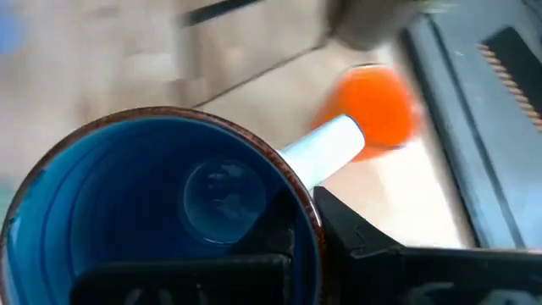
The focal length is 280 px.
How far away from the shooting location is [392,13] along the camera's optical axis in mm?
377

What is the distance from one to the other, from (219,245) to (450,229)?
1.343 feet

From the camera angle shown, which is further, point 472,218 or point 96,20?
point 472,218

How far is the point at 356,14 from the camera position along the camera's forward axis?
401 millimetres

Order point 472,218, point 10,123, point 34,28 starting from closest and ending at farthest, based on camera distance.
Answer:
point 10,123
point 34,28
point 472,218

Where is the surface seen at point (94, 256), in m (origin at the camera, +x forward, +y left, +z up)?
(0.106, 0.070, -0.040)

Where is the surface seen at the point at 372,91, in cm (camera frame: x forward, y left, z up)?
(26.1, -9.2, 5.9)

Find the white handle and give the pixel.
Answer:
[329, 145]

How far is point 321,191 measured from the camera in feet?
0.336

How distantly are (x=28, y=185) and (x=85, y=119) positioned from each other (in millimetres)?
287

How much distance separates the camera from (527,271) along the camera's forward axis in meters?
0.036

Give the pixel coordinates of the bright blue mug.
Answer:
(169, 211)

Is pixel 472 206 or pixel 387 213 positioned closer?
pixel 387 213

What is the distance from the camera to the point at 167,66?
14.39 inches

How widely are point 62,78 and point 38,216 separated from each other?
0.318 metres

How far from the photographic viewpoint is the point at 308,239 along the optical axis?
74 mm

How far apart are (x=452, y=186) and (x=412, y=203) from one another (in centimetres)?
13.5

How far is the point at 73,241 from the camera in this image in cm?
9.9

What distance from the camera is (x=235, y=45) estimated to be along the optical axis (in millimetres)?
404
